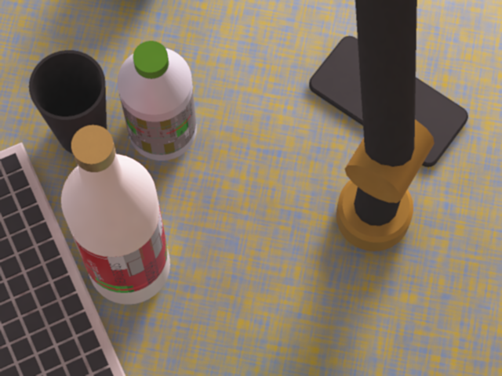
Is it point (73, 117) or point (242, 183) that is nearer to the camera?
point (73, 117)

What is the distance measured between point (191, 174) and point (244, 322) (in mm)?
154

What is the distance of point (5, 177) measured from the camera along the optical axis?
1224 mm

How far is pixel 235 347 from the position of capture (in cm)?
118.3

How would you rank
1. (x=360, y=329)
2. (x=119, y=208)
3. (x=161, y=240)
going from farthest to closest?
(x=360, y=329), (x=161, y=240), (x=119, y=208)

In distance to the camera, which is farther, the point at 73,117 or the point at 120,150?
the point at 120,150

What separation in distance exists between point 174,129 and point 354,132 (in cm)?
18.5

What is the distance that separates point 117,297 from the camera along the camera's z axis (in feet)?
3.858

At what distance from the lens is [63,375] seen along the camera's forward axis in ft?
3.794

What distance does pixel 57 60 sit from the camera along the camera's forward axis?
3.835 feet

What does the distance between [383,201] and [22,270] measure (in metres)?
0.339

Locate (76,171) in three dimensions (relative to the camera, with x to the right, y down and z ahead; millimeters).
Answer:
(-136, -13, 1011)

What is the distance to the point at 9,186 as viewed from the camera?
1.221 meters

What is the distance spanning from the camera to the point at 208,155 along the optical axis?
124.7 centimetres

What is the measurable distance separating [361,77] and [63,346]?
405mm

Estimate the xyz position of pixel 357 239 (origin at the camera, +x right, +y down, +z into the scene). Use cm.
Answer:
(9.8, 4.7, 119.1)

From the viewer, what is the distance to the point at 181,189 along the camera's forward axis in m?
1.235

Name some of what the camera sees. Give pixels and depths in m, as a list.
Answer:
- bottle (158, 101): 1.132 m
